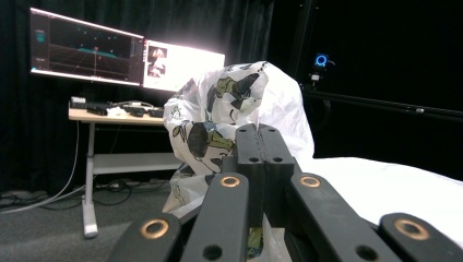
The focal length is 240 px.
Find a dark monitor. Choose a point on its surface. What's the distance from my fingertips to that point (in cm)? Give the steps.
Where the fingertips would meet: pixel (254, 145), depth ~ 11.2 cm
Dark monitor: pixel (82, 50), depth ~ 141.4 cm
Ahead = object depth - fingertip depth = 141.4 - 11.2 = 130.2 cm
Right of the fingertips ~ -90.8 cm
Down from the fingertips ~ -49.3 cm
Straight-line distance = sqrt(ahead**2 + right**2 + down**2) = sqrt(130.2**2 + (-90.8)**2 + (-49.3)**2) = 166.2 cm
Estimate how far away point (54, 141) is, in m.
1.609
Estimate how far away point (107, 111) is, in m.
1.287
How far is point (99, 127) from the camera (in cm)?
162.1
